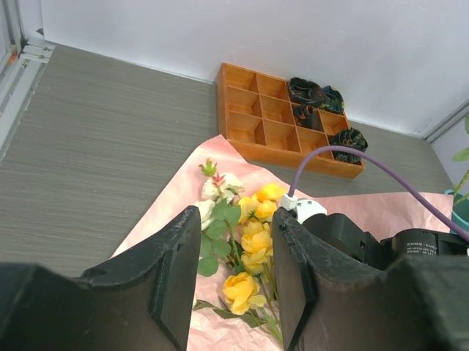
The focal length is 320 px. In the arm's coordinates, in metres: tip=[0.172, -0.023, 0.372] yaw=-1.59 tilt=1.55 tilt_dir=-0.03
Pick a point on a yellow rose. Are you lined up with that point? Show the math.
Yellow rose: at (241, 288)
Where the gripper would land, going straight down: below the image
Error right in the image ~ 0.129 m
Error up in the image ~ 0.086 m
Image right, in the arm's axes = (cos(yaw), sin(yaw)) = (cos(-1.59), sin(-1.59)) = (-0.019, -1.000)
Image up, in the arm's axes = (-sin(yaw), cos(yaw)) = (1.000, -0.019)
Move = error right * image right + error up * image up = 0.129 * (-0.019, -1.000) + 0.086 * (1.000, -0.019) = (0.084, -0.131) m
New position = tip + move = (0.172, -0.023) + (0.084, -0.131) = (0.256, -0.154) m
Length of the move = sqrt(0.084**2 + (-0.131)**2) = 0.156 m
Lined up (within 0.02 m)? 0.156 >= 0.02, so no
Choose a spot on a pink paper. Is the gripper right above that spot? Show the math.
Pink paper: at (385, 213)
Where the gripper would land, going straight down: below the image
Error right in the image ~ 0.310 m
Error up in the image ~ 0.175 m
Image right, in the arm's axes = (cos(yaw), sin(yaw)) = (cos(-1.59), sin(-1.59)) = (-0.019, -1.000)
Image up, in the arm's axes = (-sin(yaw), cos(yaw)) = (1.000, -0.019)
Move = error right * image right + error up * image up = 0.310 * (-0.019, -1.000) + 0.175 * (1.000, -0.019) = (0.169, -0.313) m
New position = tip + move = (0.172, -0.023) + (0.169, -0.313) = (0.341, -0.336) m
Length of the move = sqrt(0.169**2 + (-0.313)**2) = 0.356 m
Lined up (within 0.02 m)? 0.356 >= 0.02, so no
